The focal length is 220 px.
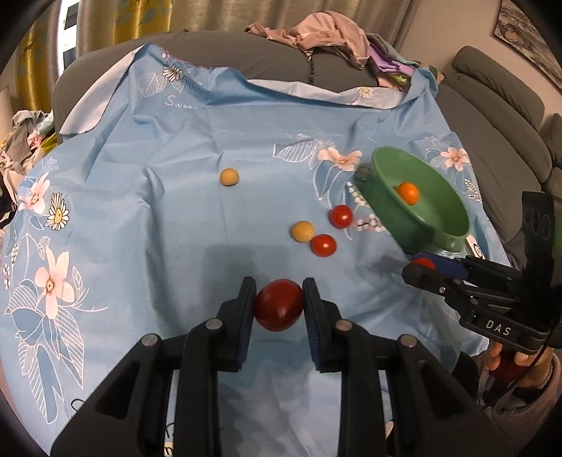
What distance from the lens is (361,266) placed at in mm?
245

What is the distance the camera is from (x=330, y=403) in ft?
0.475

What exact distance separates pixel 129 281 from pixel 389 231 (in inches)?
12.09

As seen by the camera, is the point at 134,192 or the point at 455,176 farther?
the point at 455,176

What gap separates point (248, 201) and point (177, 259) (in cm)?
11.9

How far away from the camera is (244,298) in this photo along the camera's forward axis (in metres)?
0.095

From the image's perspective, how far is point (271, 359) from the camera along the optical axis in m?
0.168

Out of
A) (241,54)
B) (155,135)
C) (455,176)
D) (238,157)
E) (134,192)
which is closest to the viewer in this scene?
(134,192)

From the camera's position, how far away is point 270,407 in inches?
5.46

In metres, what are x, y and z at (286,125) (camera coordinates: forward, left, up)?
(0.431, -0.009, 0.227)

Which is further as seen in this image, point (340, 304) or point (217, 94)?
point (217, 94)

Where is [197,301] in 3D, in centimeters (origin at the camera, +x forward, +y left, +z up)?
(18.8, 8.1, -6.9)

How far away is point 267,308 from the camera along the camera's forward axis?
0.327ft

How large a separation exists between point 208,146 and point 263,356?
285 millimetres

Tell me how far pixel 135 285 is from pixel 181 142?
0.738 ft

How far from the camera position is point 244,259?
229mm

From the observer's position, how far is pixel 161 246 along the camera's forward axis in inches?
8.31
